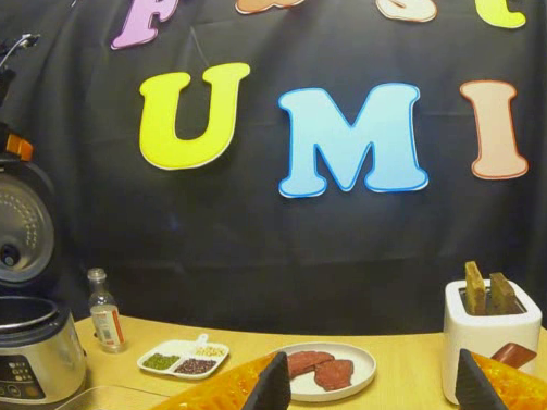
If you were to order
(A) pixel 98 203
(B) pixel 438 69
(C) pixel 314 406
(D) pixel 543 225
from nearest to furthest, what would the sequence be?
(C) pixel 314 406 < (D) pixel 543 225 < (B) pixel 438 69 < (A) pixel 98 203

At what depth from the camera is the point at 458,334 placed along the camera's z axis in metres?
0.356

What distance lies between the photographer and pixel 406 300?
0.738 meters

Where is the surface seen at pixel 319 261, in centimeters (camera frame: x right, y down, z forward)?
(10.2, 14.7, 78.3)

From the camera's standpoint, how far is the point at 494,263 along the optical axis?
70.9 cm

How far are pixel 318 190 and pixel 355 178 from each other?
91 mm

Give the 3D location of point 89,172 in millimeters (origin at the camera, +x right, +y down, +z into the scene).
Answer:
(-535, -103, 895)

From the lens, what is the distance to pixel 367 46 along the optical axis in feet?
2.688

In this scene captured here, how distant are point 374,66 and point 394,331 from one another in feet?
2.480

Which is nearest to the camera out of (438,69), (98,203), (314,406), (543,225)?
(314,406)

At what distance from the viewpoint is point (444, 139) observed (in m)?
0.758

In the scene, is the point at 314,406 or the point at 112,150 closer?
the point at 314,406

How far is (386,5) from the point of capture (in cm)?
83.6

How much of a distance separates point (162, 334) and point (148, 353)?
0.440 feet

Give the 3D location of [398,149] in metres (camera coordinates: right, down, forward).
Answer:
(0.290, -0.151, 0.772)

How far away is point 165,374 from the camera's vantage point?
542 mm

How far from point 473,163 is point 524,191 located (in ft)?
0.550

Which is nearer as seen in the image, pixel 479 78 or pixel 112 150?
pixel 479 78

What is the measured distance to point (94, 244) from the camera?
0.884 m

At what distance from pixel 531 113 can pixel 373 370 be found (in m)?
0.840

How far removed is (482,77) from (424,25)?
0.244 metres

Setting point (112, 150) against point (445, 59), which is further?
point (112, 150)

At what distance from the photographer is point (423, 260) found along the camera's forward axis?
73.9 centimetres
